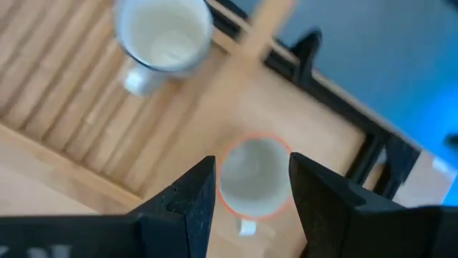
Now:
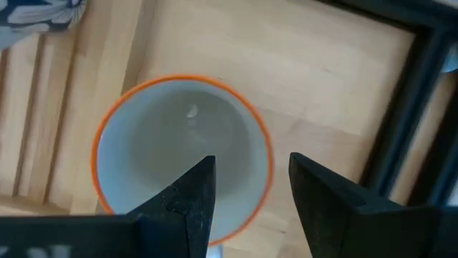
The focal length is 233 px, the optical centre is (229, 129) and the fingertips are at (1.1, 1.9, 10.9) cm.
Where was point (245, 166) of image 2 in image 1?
[267, 188]
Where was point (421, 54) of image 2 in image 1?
[367, 148]
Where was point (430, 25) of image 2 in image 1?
[373, 134]
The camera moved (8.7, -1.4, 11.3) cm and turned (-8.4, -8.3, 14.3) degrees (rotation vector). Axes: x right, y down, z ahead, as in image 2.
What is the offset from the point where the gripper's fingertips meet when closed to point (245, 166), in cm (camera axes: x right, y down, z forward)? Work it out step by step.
In image 1: (267, 188)
Lens distortion: small
Without the rotation = (267, 188) rotated by (8.4, 8.3, -14.3) degrees = (311, 139)
Disparity in x = 311 - 245 = 66 px
Pixels from centre = 311 - 229 = 82 px
Depth = (focal length * move right - pixels from centre * move ahead) / disparity = (233 * 8.7 - 82 * 11.3) / 66 = (2027.1 - 926.6) / 66 = 1100.5 / 66 = 16.7 cm
Right of the camera = (x - centre x) * depth / focal length = (245 - 229) * 16.7 / 233 = 1.1 cm
Down from the camera = (y - centre y) * depth / focal length = (166 - 129) * 16.7 / 233 = 2.7 cm
From the fingertips = (right, down, depth) - fingertips = (1.1, 2.7, 16.7) - (1.1, 1.9, 10.9) = (0.0, 0.8, 5.8) cm
Would closing now pinch that exact spot? no
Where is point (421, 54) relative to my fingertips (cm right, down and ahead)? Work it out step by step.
In image 1: (367, 148)
Lens distortion: small
Without the rotation = (367, 148) rotated by (8.4, 8.3, -14.3) degrees = (415, 71)
Disparity in y = 71 - 54 = 17 px
Pixels from centre = 71 - 129 = -58 px
Depth = (focal length * move down - pixels from centre * move ahead) / disparity = (233 * (-1.4) - (-58) * 11.3) / 17 = (-326.2 - (-655.4)) / 17 = 329.2 / 17 = 19.4 cm
Right of the camera: about 16.3 cm
Down from the camera: about -6.4 cm
From the fingertips = (right, down, depth) - fingertips = (16.3, -6.4, 19.4) - (1.1, 1.9, 10.9) = (15.2, -8.3, 8.5) cm
Would closing now pinch that exact spot? no
